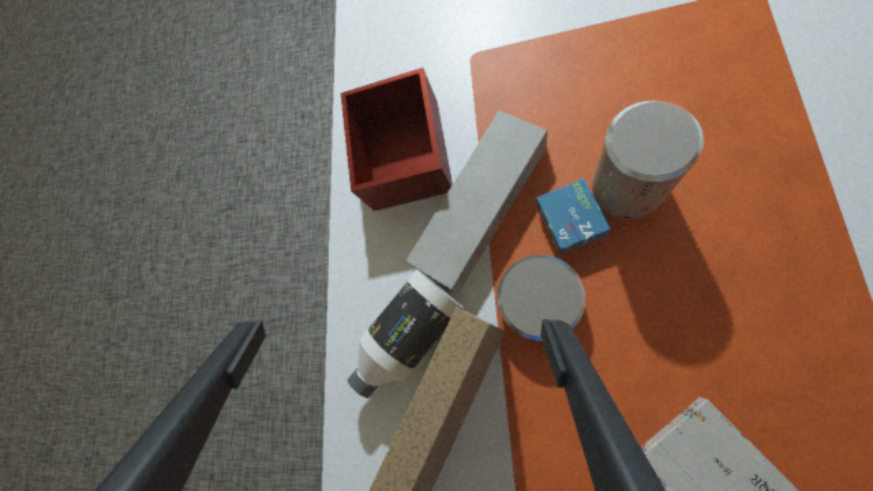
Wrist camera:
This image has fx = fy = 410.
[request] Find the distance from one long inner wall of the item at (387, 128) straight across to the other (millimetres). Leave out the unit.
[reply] 91
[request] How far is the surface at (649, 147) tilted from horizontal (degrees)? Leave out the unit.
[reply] 0
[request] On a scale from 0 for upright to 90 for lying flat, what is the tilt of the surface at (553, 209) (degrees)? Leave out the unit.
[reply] 89
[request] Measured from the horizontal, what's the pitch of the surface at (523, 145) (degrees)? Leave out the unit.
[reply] 0
